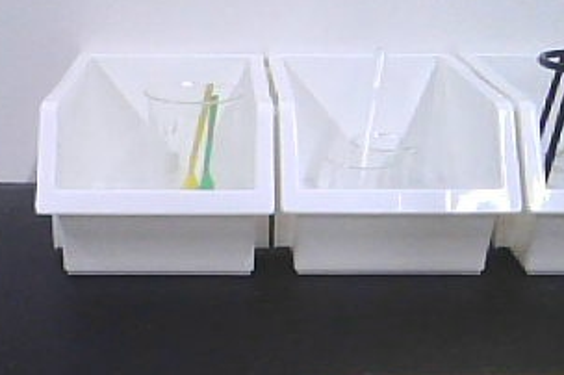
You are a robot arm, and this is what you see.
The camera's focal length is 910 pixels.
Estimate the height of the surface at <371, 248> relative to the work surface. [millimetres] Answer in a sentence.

Its height is 22 mm.

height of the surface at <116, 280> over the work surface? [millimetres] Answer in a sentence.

It's 0 mm up.

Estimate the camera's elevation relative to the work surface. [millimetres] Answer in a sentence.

The camera is at 246 mm.

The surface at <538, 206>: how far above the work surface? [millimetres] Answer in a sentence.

It's 57 mm up.

